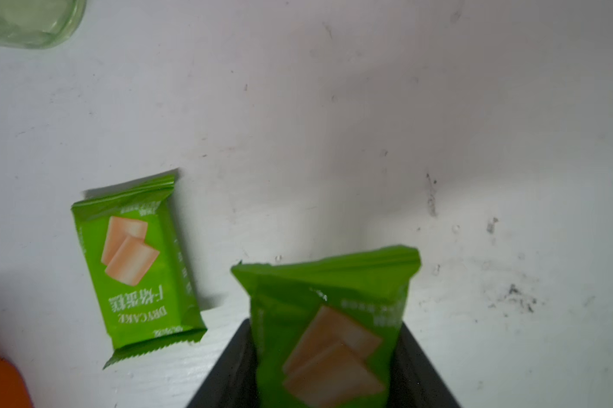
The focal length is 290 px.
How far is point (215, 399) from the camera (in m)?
0.06
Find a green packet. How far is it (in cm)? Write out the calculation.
Position in the image: (130, 244)
Opposite edges: (92, 280), (183, 261)
Apparent span = sqrt((183 - 92)**2 + (280 - 261)**2) = 93 px
Real span ~ 4.5 cm
Distance from the camera = focal length * real span / apparent span = 290 * 4.5 / 93 = 14.0 cm
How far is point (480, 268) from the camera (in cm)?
14.7
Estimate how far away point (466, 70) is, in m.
0.14
